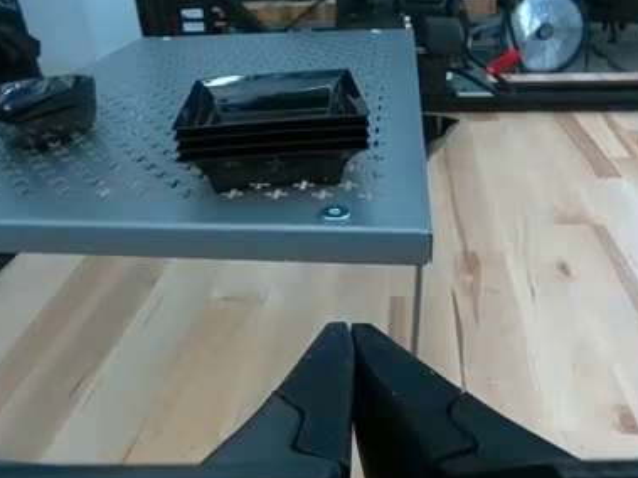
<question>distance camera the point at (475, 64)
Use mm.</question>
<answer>786 mm.</answer>
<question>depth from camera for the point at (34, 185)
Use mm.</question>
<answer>211 mm.</answer>
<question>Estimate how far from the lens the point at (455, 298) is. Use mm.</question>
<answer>393 mm.</answer>
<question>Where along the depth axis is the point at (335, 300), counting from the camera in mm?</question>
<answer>398 mm.</answer>
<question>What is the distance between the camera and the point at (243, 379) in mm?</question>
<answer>334 mm.</answer>
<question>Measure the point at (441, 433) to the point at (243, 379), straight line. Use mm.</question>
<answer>284 mm.</answer>
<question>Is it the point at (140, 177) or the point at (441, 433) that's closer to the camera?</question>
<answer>The point at (441, 433).</answer>
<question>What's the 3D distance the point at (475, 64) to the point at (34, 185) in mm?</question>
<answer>700 mm.</answer>
